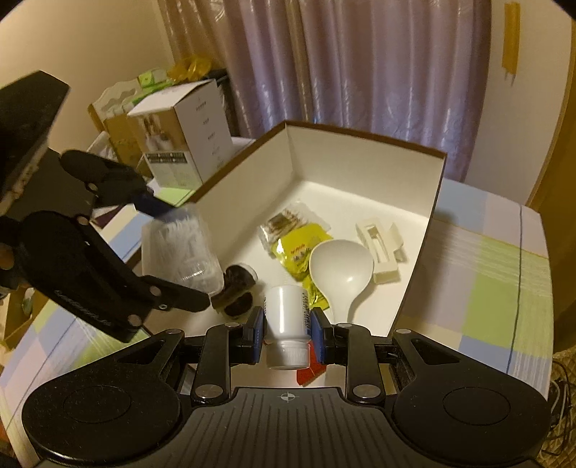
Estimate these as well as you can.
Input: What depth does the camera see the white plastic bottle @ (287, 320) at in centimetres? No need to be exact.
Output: 12 cm.
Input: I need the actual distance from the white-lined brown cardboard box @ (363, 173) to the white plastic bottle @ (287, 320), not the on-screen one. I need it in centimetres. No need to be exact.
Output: About 30 cm, straight-line.
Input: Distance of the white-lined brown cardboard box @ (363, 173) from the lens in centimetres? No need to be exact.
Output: 37 cm or so.
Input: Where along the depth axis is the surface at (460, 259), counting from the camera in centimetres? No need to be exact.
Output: The depth is 31 cm.
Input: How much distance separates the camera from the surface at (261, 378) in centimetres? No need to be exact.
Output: The camera is 26 cm from the surface at (261, 378).
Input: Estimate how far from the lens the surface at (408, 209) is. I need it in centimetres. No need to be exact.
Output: 37 cm, roughly.
